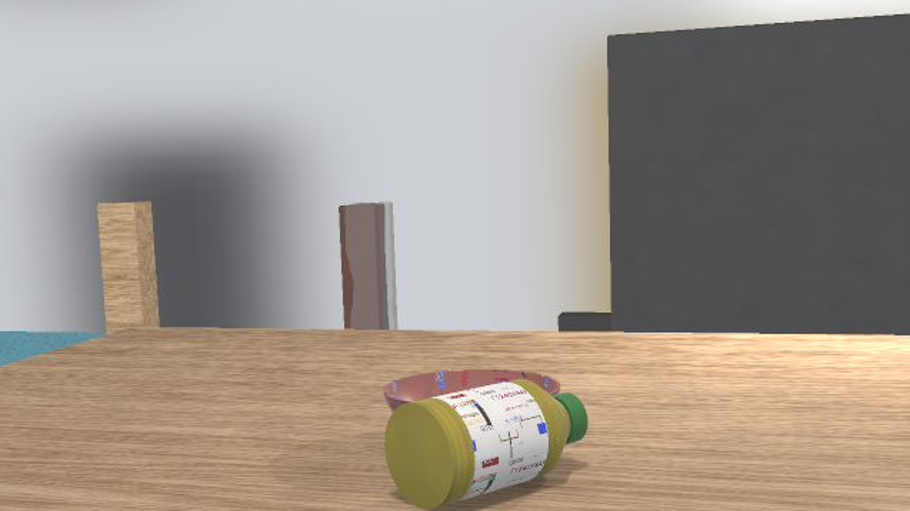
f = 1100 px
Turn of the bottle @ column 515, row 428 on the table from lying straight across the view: 41°
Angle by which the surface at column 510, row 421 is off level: 59°
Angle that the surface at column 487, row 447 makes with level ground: 80°
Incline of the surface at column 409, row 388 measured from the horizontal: 68°
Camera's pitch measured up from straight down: 85°
